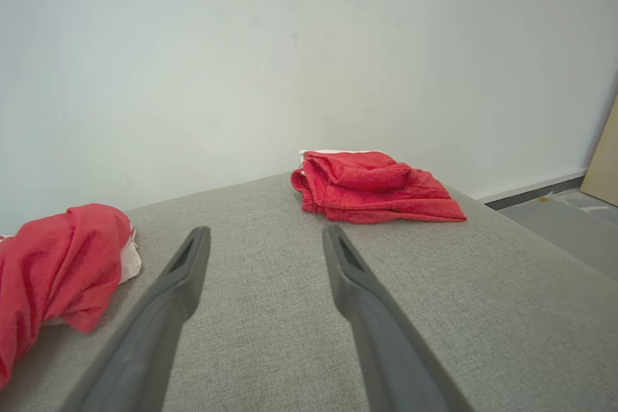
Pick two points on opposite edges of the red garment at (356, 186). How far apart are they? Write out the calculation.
Real size: about 17.3 cm
Edges: (293, 186), (444, 188)
Size in pixels = sqrt((444 - 293)^2 + (188 - 186)^2) = 151 px
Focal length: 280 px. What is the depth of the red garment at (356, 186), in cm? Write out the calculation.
Depth = focal length * real size / size in pixels = 280 * 17.3 / 151 = 32.1 cm
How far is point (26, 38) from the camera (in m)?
0.45
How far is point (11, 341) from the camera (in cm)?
17.6
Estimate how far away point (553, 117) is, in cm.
70.8
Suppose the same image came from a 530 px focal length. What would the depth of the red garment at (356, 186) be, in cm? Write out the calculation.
Depth = focal length * real size / size in pixels = 530 * 17.3 / 151 = 60.7 cm
